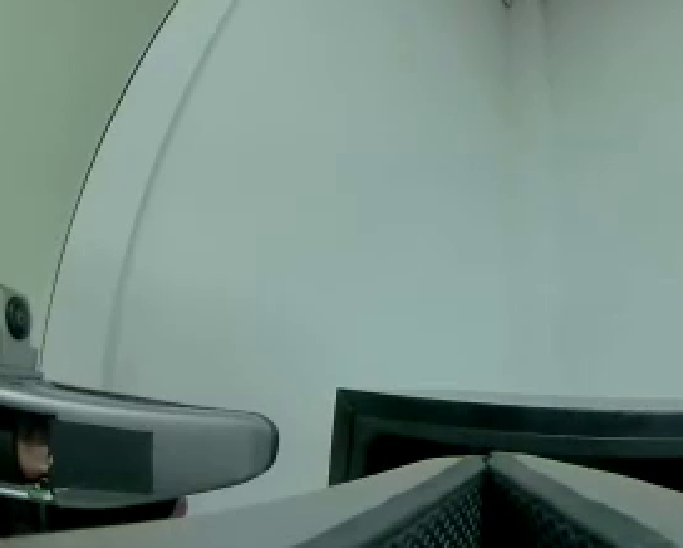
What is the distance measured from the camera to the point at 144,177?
61.7 centimetres

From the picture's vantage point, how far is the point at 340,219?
805mm

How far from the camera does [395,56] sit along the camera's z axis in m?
0.90

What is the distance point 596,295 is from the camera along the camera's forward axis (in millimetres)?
851

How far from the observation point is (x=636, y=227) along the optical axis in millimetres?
771

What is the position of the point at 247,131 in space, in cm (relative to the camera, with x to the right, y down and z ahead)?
(-18.3, -25.7, 71.8)

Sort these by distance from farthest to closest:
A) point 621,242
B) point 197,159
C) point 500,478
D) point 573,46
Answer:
point 573,46
point 621,242
point 197,159
point 500,478

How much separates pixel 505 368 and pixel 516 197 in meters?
0.53

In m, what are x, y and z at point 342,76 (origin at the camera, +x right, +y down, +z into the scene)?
(-0.019, -0.437, 0.822)

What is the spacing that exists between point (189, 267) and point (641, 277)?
0.99 m

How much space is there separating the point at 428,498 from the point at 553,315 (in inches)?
41.02

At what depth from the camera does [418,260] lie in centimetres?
89.5

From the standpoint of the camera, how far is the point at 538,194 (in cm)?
100.1

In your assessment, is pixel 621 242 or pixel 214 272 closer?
pixel 214 272

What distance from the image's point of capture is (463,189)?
0.99m

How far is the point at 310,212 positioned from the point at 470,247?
1.515ft

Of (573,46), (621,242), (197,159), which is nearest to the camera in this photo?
(197,159)

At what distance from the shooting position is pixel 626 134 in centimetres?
82.2

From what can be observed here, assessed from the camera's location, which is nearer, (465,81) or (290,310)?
(290,310)

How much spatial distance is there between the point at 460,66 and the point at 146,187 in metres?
0.90

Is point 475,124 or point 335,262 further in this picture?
point 475,124

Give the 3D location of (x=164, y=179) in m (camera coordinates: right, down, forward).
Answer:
(-0.296, -0.149, 0.645)

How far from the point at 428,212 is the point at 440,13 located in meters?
0.64
